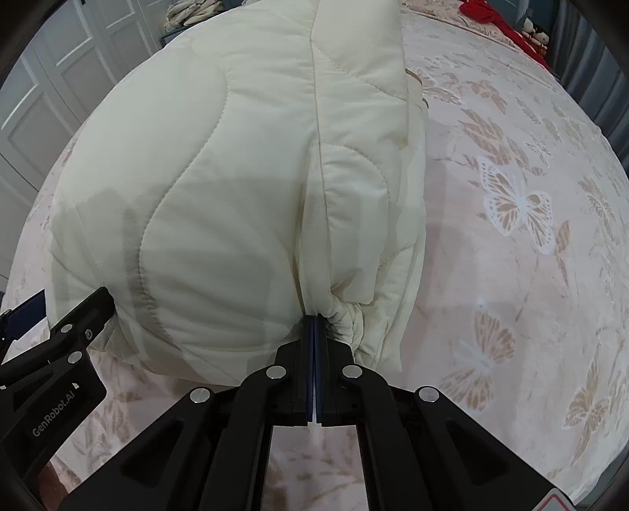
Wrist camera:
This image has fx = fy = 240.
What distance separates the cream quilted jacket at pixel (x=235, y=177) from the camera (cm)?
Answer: 8.0 cm
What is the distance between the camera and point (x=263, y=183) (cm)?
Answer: 8.3 cm
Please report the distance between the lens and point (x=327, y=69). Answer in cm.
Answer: 7.8 cm
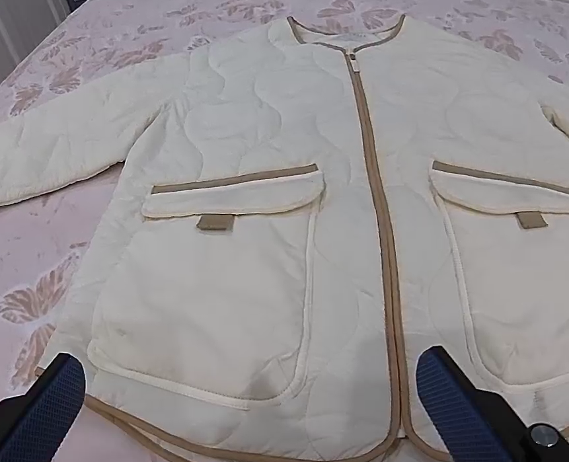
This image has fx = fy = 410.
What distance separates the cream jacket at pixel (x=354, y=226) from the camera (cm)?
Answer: 32.7 cm
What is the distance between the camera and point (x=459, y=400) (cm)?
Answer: 8.7 cm
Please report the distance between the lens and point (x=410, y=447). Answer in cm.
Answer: 22.2 cm
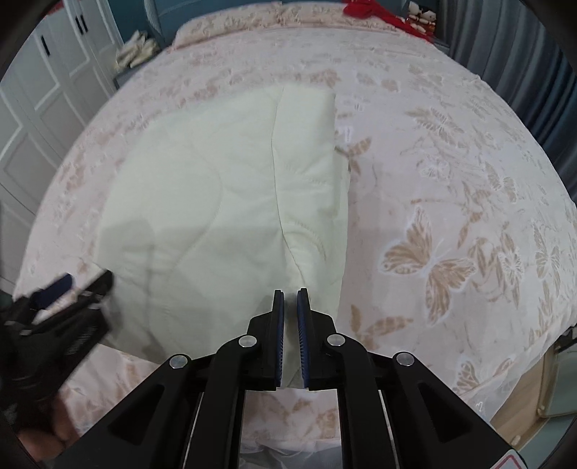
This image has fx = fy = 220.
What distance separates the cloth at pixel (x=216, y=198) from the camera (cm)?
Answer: 15.3 cm
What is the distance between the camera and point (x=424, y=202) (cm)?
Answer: 25.5 cm
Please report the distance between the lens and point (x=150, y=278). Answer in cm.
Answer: 14.2 cm
